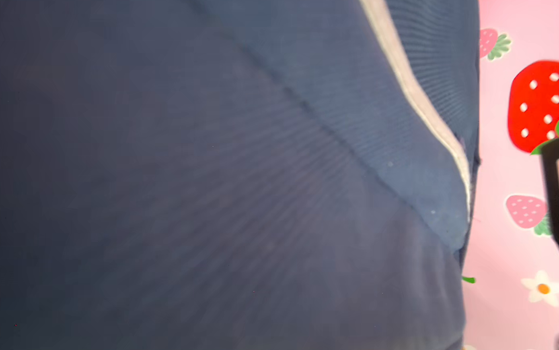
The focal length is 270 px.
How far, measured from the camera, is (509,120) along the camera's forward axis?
1.817ft

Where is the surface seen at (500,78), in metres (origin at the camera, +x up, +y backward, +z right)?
(0.202, -0.571, 0.498)

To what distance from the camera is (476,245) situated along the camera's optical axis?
1.917 ft

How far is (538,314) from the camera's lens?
19.78 inches

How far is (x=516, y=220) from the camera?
535mm

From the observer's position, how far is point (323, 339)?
0.211 feet

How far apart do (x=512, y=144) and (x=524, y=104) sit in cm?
8.1

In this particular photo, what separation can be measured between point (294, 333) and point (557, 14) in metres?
0.797

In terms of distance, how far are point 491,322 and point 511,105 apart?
44.8cm

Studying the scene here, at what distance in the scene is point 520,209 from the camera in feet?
1.745

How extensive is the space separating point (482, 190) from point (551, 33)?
0.326 meters

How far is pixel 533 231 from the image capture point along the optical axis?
0.514 meters

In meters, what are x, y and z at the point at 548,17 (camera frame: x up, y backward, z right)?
(0.304, -0.521, 0.559)

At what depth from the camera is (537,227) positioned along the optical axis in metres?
0.511

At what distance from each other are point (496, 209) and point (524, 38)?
0.350 meters

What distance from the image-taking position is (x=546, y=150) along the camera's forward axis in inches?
7.31

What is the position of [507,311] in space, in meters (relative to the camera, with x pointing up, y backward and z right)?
(-0.273, -0.539, 0.492)
